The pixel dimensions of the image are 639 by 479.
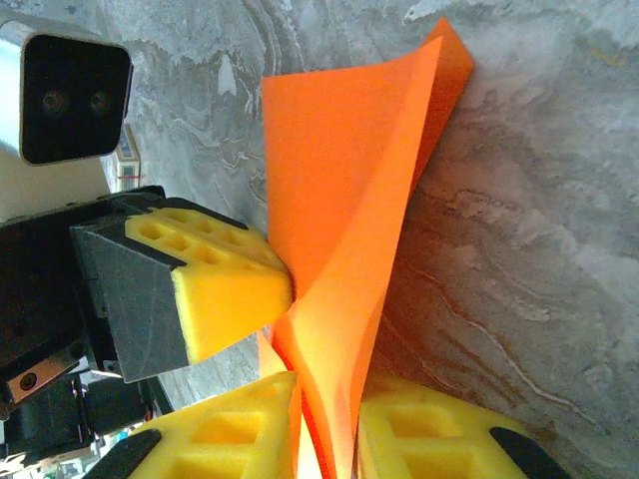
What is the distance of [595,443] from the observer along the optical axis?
68mm

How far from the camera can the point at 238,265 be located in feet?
0.428

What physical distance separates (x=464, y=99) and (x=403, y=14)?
0.089 ft

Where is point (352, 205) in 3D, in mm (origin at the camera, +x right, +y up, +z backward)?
(8, 9, -98)

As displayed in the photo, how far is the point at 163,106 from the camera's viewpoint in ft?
0.886

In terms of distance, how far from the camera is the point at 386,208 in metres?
0.089

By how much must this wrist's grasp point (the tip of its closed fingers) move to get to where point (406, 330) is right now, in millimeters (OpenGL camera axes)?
(22, 12, -9)

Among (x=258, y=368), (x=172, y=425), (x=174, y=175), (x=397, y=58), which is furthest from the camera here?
(x=174, y=175)

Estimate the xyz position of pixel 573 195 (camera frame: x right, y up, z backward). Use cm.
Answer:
(4.3, 0.8, -6.5)

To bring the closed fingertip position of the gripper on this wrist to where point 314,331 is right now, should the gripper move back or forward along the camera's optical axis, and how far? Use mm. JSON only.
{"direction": "forward", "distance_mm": 24}

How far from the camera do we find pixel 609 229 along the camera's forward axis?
62 millimetres

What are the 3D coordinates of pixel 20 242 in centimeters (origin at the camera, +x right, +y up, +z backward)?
(-9.5, -0.1, -12.2)

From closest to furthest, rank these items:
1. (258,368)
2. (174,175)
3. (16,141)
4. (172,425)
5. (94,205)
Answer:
(172,425) < (16,141) < (94,205) < (258,368) < (174,175)

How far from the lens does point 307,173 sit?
0.115 meters

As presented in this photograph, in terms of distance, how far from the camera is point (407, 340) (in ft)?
0.336

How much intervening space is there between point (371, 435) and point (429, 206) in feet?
0.168

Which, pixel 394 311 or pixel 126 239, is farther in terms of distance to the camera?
pixel 126 239

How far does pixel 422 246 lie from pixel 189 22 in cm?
18.7

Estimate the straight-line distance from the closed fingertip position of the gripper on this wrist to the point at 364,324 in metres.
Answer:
0.018

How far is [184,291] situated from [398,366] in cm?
6.7

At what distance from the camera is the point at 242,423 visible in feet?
0.235

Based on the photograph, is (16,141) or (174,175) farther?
(174,175)

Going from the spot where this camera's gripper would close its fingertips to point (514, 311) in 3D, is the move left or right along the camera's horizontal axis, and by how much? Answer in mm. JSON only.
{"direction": "right", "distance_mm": 37}

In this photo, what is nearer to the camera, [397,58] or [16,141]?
[397,58]

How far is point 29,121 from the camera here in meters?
0.124

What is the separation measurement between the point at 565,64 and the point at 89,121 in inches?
5.90

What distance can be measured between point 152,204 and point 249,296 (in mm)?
63
